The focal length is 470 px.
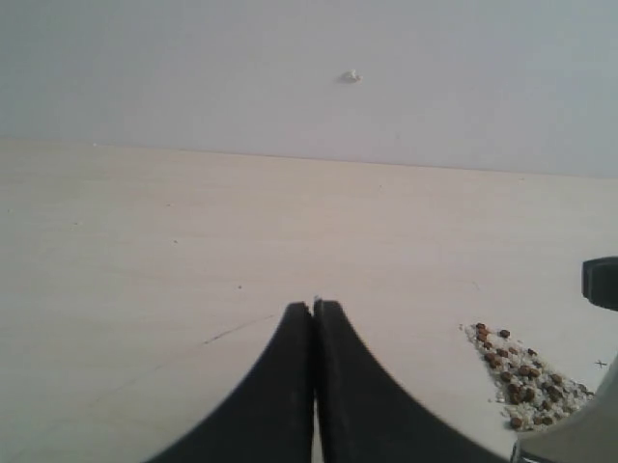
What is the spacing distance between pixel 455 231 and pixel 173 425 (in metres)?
0.383

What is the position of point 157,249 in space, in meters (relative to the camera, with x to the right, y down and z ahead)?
(-0.147, 0.039, 0.469)

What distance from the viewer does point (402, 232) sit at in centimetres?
54.9

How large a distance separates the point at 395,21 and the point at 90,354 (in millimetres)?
506

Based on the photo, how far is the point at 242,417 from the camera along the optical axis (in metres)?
0.070

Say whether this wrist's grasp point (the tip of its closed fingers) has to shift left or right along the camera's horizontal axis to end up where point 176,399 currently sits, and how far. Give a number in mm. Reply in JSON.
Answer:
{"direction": "left", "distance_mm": 91}

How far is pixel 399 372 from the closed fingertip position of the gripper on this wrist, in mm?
274

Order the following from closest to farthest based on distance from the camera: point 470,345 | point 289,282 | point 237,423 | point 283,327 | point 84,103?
point 237,423 < point 283,327 < point 470,345 < point 289,282 < point 84,103

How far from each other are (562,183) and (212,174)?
51.7 cm

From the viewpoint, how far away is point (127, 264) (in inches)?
17.47

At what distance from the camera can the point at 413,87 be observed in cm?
65.5

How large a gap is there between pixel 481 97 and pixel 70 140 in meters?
0.571

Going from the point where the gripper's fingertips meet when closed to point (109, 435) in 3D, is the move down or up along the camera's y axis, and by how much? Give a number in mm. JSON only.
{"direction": "down", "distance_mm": 109}

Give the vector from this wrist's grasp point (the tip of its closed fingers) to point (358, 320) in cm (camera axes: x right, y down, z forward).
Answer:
(4.3, 6.4, 29.2)

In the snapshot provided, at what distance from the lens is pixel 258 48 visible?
1.993ft

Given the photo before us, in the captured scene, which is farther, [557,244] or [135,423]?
[557,244]

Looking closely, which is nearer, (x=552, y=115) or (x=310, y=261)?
(x=310, y=261)

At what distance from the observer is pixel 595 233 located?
598 mm

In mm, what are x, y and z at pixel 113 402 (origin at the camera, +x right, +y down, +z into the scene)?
(-129, 128, 319)

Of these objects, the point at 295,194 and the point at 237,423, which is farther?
the point at 295,194

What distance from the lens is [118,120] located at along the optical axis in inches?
25.26

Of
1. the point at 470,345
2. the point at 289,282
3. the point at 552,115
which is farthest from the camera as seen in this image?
the point at 552,115

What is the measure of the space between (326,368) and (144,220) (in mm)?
460

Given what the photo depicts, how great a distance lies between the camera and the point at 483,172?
0.729 m

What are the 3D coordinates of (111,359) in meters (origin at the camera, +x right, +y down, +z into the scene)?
(-0.142, 0.109, 0.349)

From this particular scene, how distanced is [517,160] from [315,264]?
0.429 metres

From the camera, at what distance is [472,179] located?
700 millimetres
